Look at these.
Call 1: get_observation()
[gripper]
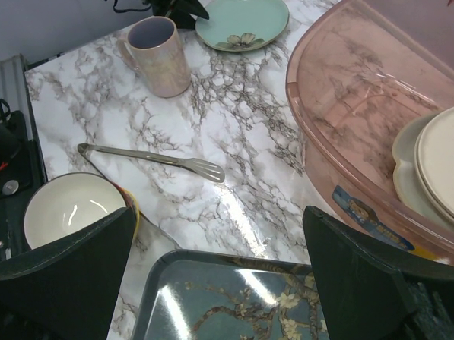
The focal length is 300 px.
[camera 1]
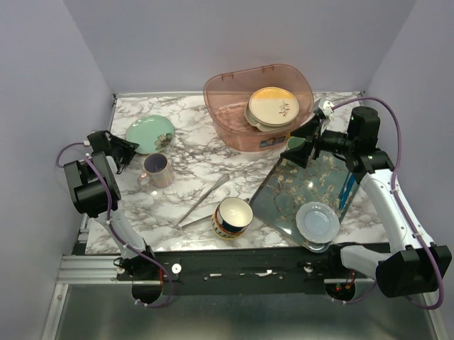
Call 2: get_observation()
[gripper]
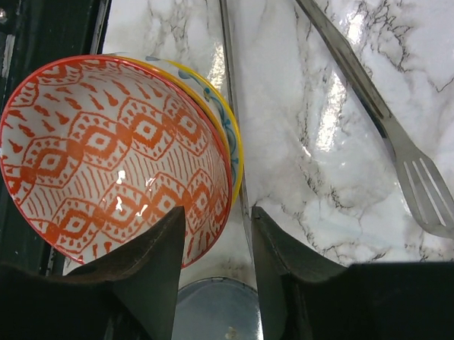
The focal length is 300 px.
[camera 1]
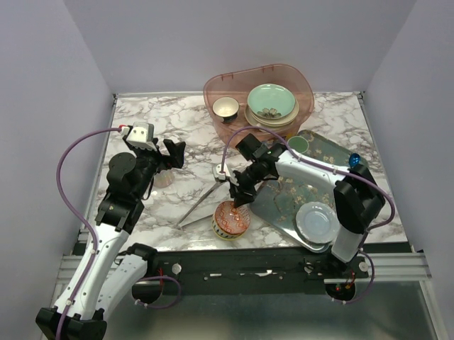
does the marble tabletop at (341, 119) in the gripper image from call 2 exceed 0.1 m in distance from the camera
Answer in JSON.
{"value": true}

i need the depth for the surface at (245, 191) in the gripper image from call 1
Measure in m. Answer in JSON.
{"value_m": 0.461}

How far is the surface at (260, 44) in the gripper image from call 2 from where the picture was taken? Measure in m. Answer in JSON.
{"value_m": 0.218}

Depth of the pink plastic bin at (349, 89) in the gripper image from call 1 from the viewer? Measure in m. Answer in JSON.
{"value_m": 0.534}

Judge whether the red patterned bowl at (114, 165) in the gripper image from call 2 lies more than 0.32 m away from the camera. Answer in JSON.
{"value": false}

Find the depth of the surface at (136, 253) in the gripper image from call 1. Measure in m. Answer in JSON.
{"value_m": 0.437}

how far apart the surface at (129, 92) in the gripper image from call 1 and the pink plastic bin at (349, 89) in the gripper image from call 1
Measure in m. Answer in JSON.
{"value_m": 0.422}

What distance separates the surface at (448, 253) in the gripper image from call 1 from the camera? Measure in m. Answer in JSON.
{"value_m": 0.263}

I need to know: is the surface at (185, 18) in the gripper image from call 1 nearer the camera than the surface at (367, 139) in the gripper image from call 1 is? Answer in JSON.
{"value": false}

